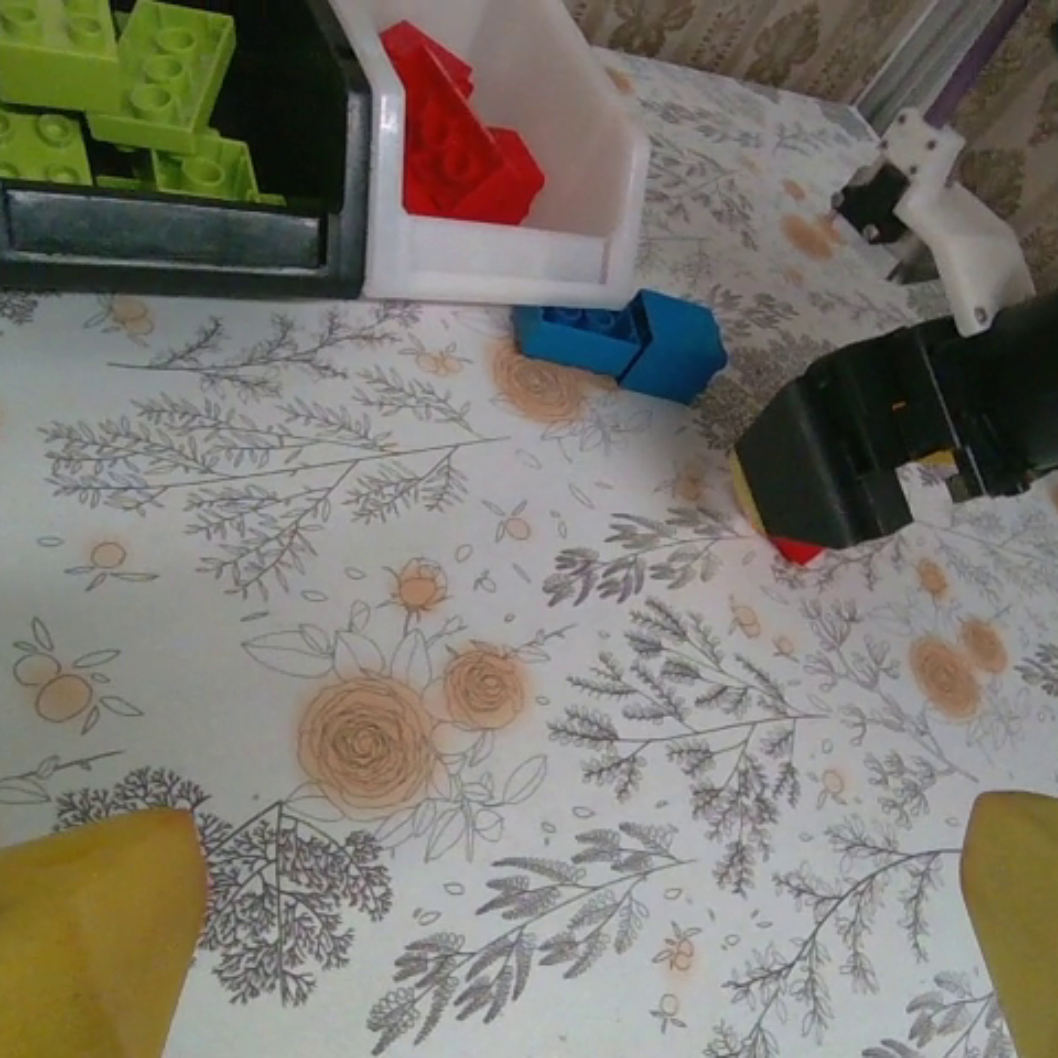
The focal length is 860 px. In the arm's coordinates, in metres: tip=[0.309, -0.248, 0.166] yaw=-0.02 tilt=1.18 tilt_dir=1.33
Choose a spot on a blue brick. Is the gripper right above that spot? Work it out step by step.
Blue brick: at (624, 338)
Where the gripper would land: (289, 1038)
Offset right in the image ≈ 0.086 m
Offset up in the image ≈ 0.262 m
Image right, in the arm's axes = (cos(yaw), sin(yaw)) = (cos(-0.02), sin(-0.02)) = (1.000, -0.020)
Image up, in the arm's axes = (-sin(yaw), cos(yaw)) = (0.020, 1.000)
Move = offset right × image right + offset up × image up = 0.086 × (1.000, -0.020) + 0.262 × (0.020, 1.000) = (0.091, 0.260) m
Target = tip + move = (0.309, -0.248) + (0.091, 0.260) = (0.400, 0.012) m
Length of the move = √(0.091² + 0.260²) = 0.275 m
Lined up (within 0.02 m)? 0.275 ≥ 0.02, so no
